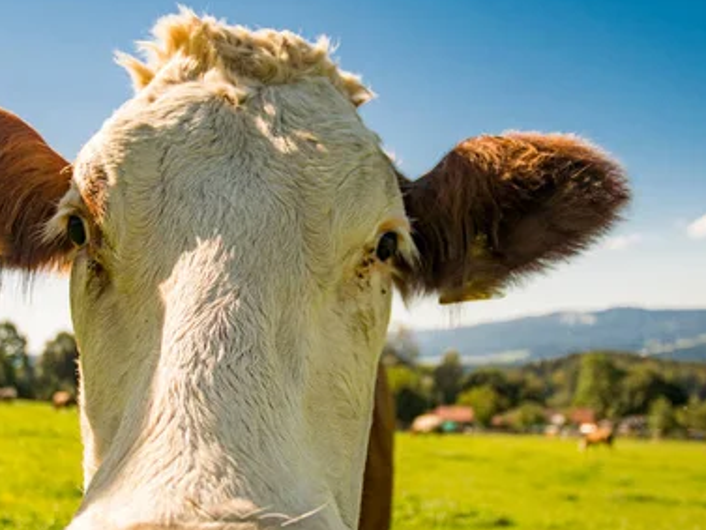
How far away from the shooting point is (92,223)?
238 centimetres

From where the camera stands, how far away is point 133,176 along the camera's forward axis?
7.50 ft

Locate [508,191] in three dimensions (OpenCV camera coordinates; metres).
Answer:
(0.76, -0.36, 3.27)

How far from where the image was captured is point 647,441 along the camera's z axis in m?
70.8

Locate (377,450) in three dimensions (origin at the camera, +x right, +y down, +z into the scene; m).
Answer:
(0.16, 1.28, 4.49)

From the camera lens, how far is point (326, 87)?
3.08 metres

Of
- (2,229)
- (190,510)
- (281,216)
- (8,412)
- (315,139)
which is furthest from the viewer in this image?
(8,412)

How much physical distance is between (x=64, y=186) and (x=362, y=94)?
154 cm

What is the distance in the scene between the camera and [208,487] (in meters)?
1.39

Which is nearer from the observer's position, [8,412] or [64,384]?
[8,412]

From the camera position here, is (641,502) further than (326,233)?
Yes

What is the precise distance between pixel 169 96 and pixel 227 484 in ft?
5.82

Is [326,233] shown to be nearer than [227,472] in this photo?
No

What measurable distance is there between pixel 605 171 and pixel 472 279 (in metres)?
0.84

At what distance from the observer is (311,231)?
7.33 ft

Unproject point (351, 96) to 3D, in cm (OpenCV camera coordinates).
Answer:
(-1, -86, 338)

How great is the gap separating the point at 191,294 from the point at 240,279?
0.49 feet

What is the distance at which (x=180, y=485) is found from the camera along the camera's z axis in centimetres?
139

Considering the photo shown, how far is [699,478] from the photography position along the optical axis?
1065 inches

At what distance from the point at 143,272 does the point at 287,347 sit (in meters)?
0.56

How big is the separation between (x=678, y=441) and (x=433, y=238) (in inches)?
3102

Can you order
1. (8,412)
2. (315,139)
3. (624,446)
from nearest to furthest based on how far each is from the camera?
(315,139) < (8,412) < (624,446)

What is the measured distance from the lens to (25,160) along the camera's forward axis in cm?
300
